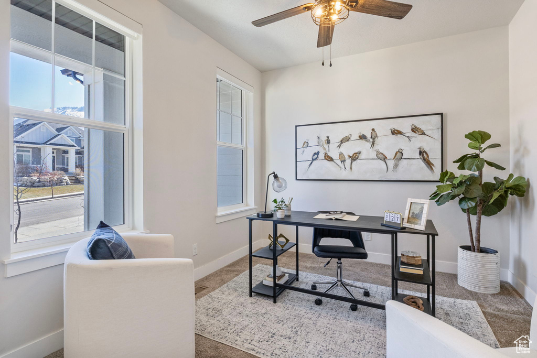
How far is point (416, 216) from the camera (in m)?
1.984
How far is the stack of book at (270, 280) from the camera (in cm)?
258.4
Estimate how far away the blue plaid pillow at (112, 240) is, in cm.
141.0
